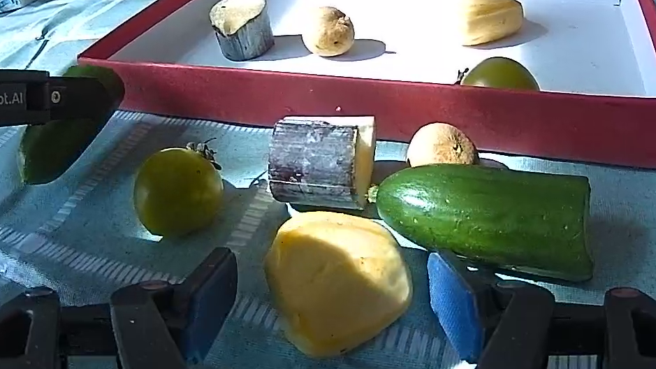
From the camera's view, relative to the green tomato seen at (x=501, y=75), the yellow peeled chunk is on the left.
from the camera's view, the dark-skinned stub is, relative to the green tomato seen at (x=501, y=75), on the left.
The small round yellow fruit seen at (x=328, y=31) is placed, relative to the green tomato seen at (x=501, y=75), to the left in this shot.
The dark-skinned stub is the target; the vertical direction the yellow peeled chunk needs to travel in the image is up.
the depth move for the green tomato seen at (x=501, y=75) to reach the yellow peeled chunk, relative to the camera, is closer
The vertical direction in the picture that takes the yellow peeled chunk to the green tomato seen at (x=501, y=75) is up.
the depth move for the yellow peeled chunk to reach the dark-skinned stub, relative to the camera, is farther
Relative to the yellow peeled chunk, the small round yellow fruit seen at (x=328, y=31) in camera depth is farther.
